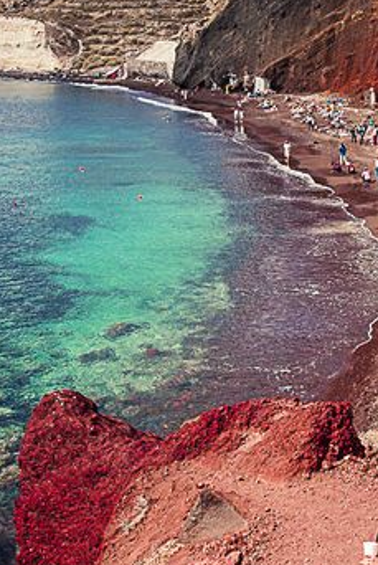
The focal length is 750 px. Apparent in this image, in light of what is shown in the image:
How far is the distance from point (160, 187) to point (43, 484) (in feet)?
116

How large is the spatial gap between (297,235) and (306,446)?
24036 mm

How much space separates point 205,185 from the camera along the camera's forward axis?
4465 cm

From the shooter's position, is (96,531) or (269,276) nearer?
(96,531)

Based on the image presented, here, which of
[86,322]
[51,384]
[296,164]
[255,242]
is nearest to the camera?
[51,384]

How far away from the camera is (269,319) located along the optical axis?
2348cm

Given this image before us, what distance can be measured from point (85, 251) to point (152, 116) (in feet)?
157

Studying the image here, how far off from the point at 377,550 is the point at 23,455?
7.42 m

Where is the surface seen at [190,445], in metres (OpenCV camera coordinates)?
(0.03, 2.22, 10.24)

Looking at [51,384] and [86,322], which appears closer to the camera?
[51,384]

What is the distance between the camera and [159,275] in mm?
28880

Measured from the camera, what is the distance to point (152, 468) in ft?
33.0

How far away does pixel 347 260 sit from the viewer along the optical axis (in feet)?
95.1

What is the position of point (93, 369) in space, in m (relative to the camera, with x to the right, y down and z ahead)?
(-2.59, 2.37, 20.88)

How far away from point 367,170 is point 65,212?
17.2 metres

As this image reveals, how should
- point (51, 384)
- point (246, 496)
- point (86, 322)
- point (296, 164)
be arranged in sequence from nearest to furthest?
point (246, 496), point (51, 384), point (86, 322), point (296, 164)

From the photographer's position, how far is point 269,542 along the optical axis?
782cm

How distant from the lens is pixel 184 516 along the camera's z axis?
8.64m

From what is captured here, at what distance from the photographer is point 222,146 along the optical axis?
58255mm

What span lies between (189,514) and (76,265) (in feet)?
74.8

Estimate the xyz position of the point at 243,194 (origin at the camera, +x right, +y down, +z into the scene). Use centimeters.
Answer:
(308, -497, 4173)

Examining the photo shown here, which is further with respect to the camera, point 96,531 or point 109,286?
point 109,286

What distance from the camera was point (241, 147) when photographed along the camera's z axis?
57155mm
